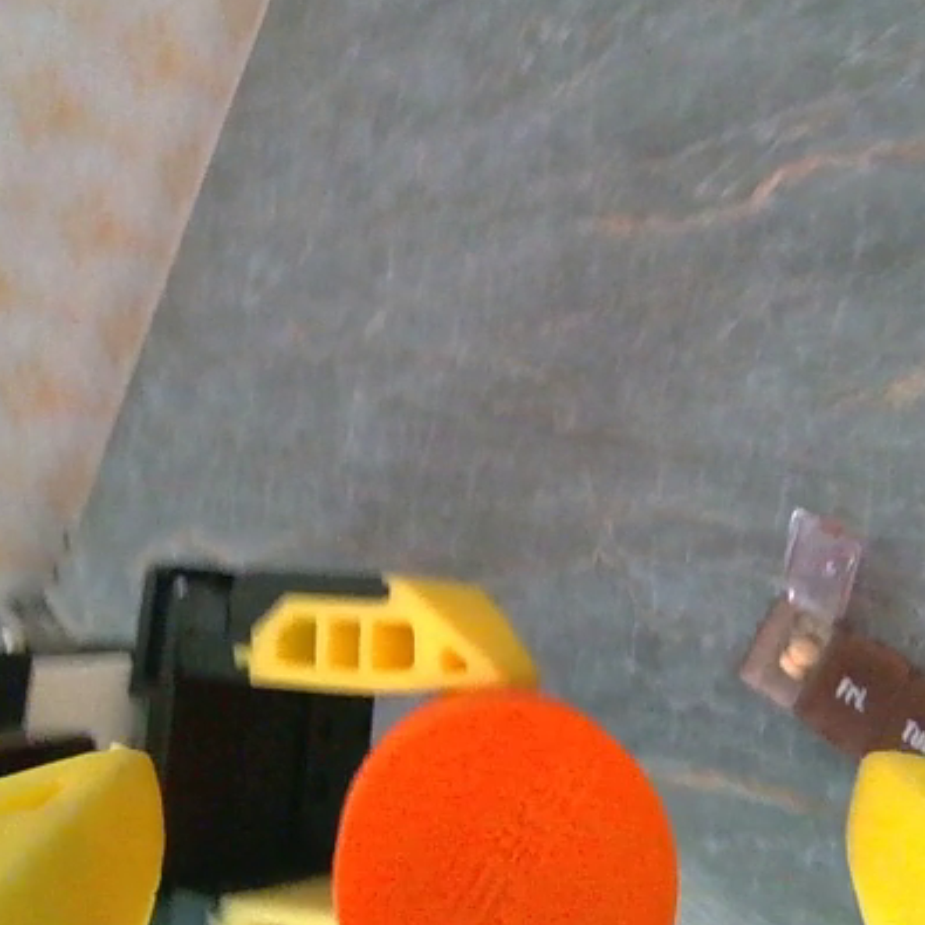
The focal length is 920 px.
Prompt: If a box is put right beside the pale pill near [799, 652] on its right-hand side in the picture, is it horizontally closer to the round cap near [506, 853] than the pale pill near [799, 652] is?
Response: no

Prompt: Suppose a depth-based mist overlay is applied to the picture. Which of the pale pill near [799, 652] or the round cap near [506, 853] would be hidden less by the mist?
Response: the round cap

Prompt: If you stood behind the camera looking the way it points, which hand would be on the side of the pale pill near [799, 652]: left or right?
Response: right

